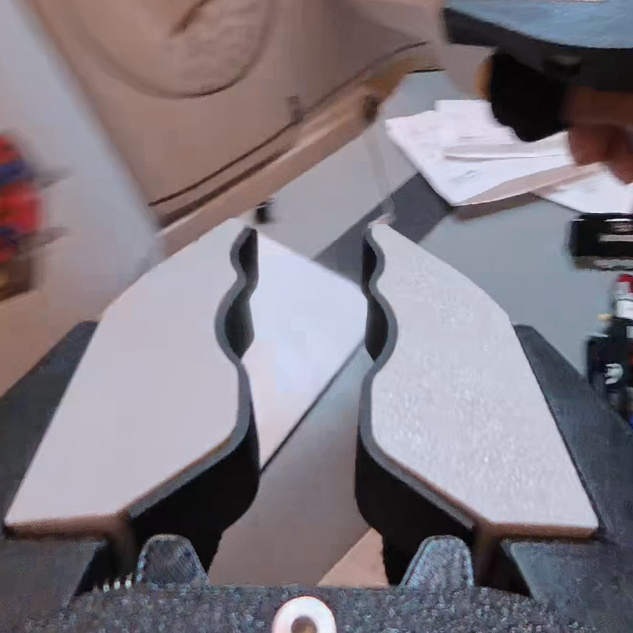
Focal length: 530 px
- point [271, 36] vs point [342, 331] nearer: point [271, 36]
- point [432, 372] vs point [288, 484] nearer: point [432, 372]
- point [630, 321] vs point [516, 411] nearer: point [516, 411]
- viewer distance to point [390, 252] (millimeters): 112
- point [630, 321] → point [390, 252] length (millimeters): 257
- point [271, 36]–point [288, 484] distance (millimeters): 212
